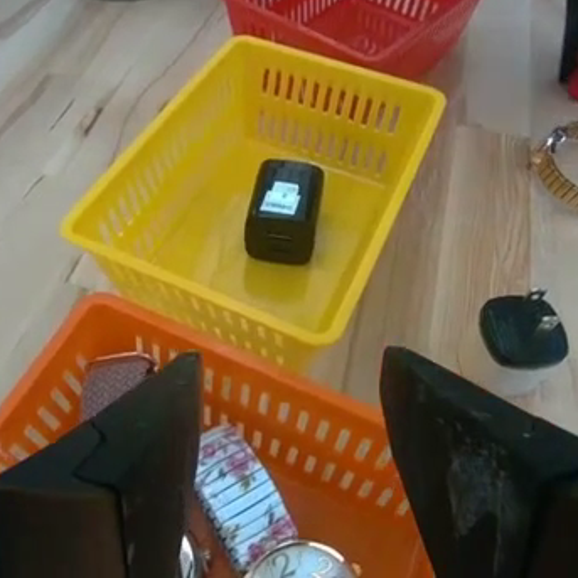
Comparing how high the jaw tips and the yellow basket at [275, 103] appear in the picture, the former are lower.
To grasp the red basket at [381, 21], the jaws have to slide right.
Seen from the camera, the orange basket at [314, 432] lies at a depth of 17.9 cm.
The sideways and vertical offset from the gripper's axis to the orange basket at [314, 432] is 1.1 cm to the right and 5.3 cm down.
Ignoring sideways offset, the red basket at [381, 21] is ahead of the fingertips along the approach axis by 33.7 cm.
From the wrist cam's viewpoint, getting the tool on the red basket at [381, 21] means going up.
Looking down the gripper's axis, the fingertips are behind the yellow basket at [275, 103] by 21.0 cm.
